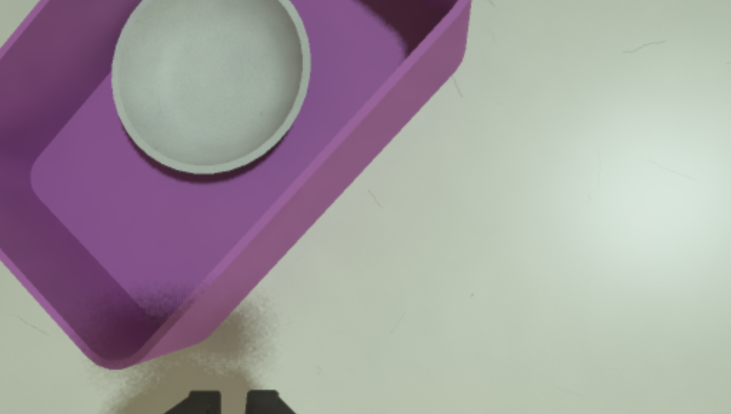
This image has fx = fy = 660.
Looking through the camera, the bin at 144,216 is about 26.8 centimetres away.
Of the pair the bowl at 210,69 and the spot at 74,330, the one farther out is the bowl at 210,69.
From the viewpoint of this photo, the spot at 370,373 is 25.6 centimetres away.
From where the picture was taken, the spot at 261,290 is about 26.3 centimetres away.
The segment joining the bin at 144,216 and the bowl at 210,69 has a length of 6.7 centimetres.
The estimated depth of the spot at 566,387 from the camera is 24.8 centimetres.
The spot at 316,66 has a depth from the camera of 26.5 centimetres.
